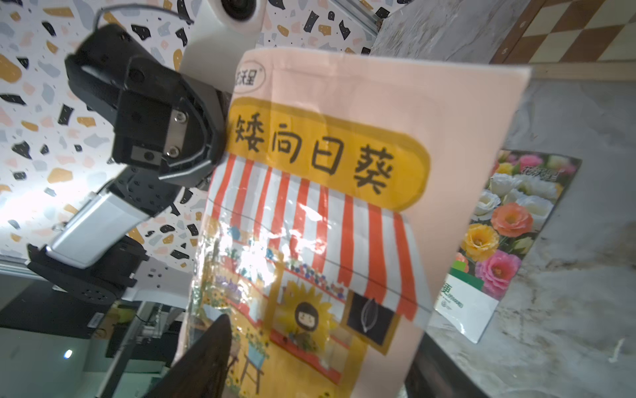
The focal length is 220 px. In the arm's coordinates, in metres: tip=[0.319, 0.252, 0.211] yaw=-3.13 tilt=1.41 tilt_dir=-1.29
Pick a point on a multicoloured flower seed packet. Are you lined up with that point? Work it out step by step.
Multicoloured flower seed packet: at (528, 181)
Spot straight below the gripper: (314, 324)
Gap right in the image ≈ 0.076 m
Gap up in the image ≈ 0.127 m
Image right, in the arm's axes = (cos(yaw), sin(yaw)) = (cos(-3.13), sin(-3.13)) = (-1.000, -0.012)
Image up, in the arm's axes = (-sin(yaw), cos(yaw)) = (0.012, -1.000)
Move = gap right × image right + gap up × image up = 0.076 × (-1.000, -0.012) + 0.127 × (0.012, -1.000) = (-0.074, -0.128) m
Goal = tip + move = (0.319, 0.252) + (-0.074, -0.128) = (0.245, 0.124) m
Distance to move = √((-0.074)² + (-0.128)²) = 0.148 m
Lined up (within 0.02 m)? 0.148 ≥ 0.02, so no
